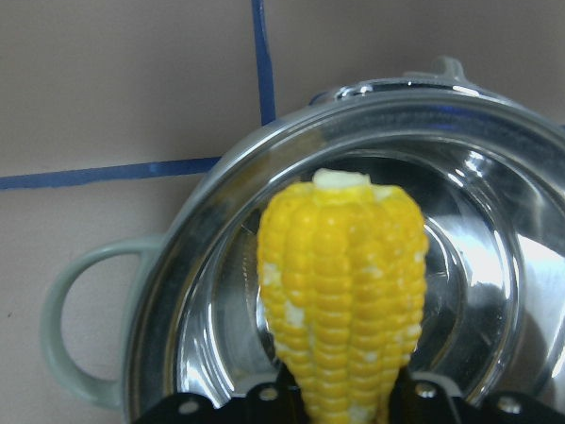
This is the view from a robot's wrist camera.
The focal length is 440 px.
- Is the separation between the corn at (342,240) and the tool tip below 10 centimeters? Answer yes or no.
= Yes.
